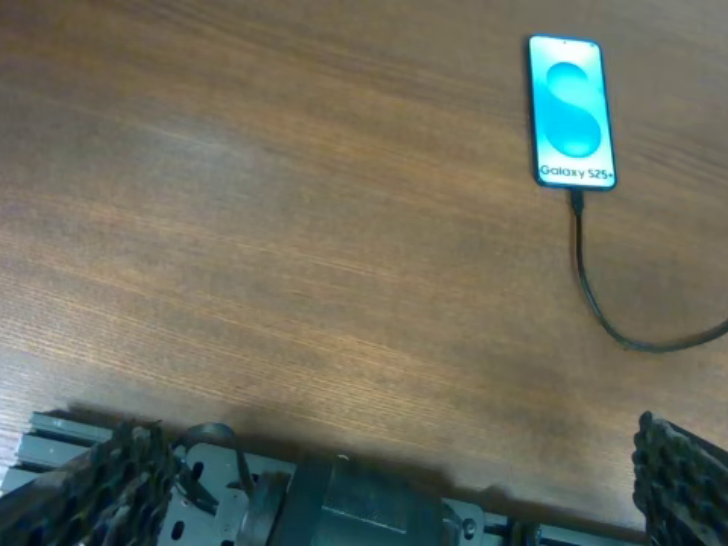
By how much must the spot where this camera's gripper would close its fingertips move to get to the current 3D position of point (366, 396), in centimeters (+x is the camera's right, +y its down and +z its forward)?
(-0.5, 5.8, 27.3)

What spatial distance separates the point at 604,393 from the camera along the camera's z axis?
38.0cm

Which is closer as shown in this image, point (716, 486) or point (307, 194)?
point (716, 486)

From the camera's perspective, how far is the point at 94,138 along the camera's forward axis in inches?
16.04

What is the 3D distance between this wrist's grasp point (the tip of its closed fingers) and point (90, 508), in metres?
0.052

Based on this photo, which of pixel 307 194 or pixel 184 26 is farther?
pixel 184 26

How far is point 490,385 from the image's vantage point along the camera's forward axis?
376mm

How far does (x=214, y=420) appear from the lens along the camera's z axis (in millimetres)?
357

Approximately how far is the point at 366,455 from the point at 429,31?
38.1 centimetres

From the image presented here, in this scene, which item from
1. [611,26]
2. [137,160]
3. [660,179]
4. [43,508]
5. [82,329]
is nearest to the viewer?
[43,508]

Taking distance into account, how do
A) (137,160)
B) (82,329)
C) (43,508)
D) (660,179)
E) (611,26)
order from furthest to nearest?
(611,26)
(660,179)
(137,160)
(82,329)
(43,508)

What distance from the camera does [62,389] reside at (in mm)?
356

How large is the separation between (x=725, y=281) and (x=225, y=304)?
432mm

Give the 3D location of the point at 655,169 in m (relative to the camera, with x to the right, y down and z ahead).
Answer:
(0.276, -0.098, 0.440)

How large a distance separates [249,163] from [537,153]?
24.8 cm

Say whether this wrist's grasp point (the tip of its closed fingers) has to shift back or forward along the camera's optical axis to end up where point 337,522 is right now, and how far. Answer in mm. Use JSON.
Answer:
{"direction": "forward", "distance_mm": 101}

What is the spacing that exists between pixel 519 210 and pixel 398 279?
4.94 inches

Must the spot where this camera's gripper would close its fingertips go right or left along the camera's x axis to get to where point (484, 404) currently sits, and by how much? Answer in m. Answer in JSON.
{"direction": "right", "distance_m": 0.085}

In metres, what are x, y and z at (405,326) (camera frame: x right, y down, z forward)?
(0.033, 0.042, 0.384)

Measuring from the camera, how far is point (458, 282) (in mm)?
396

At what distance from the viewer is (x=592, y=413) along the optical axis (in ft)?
1.229

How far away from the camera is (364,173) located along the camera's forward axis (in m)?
0.416

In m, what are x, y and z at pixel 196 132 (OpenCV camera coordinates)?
(-0.136, -0.115, 0.416)

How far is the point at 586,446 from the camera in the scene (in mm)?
368

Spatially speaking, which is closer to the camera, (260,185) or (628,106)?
(260,185)

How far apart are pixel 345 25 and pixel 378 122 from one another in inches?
4.10

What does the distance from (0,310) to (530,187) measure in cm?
41.8
